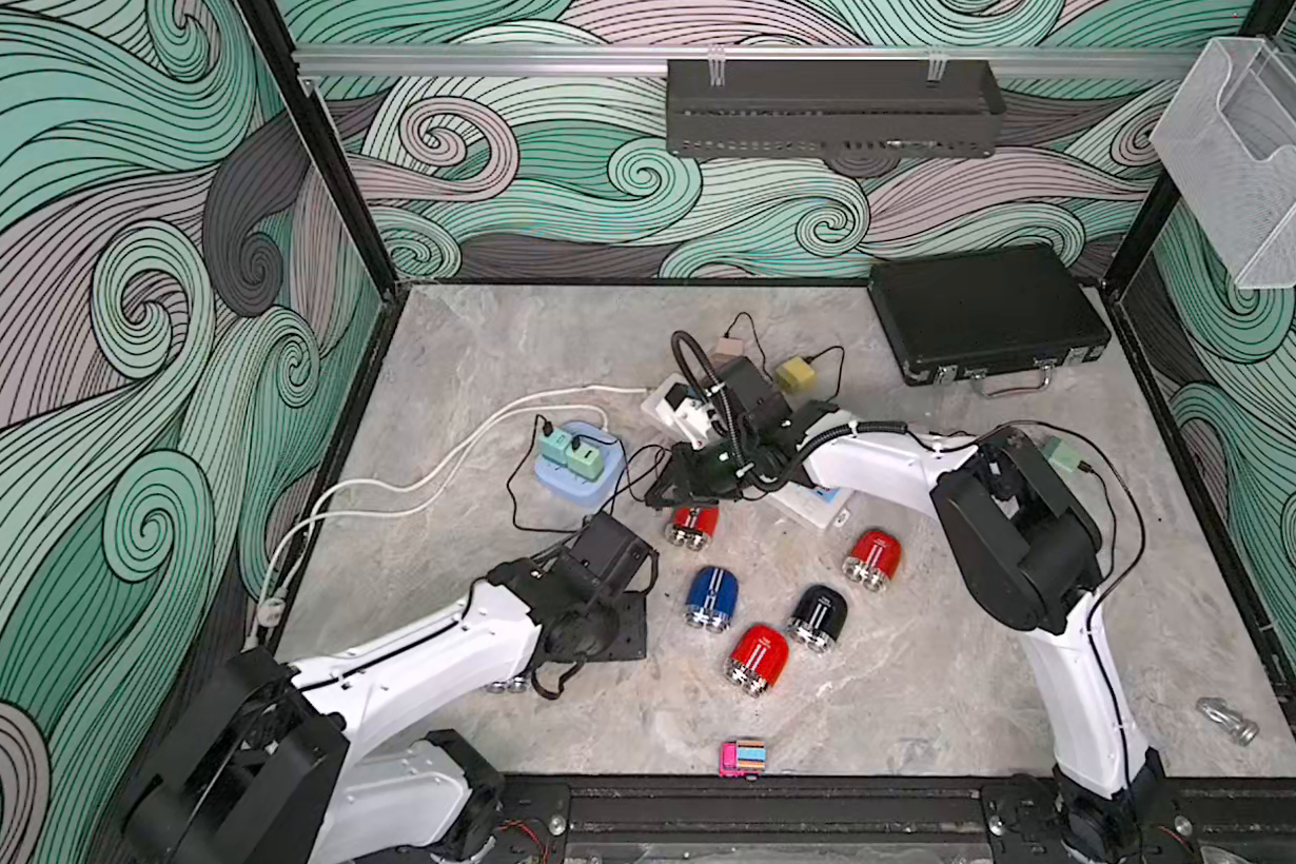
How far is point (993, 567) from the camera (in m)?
0.55
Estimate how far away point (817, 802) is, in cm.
77.5
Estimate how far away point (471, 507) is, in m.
0.99
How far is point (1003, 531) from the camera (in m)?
0.55
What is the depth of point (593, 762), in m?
0.79
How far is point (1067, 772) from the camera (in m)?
0.66
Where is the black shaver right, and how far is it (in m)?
(819, 620), 0.855 m
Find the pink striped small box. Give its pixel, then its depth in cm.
(735, 760), 76.6 cm
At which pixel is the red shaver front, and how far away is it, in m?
(760, 656), 0.829 m
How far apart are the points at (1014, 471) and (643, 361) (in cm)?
64.3
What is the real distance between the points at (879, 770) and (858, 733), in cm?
3.9
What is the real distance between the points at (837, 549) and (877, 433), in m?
0.32
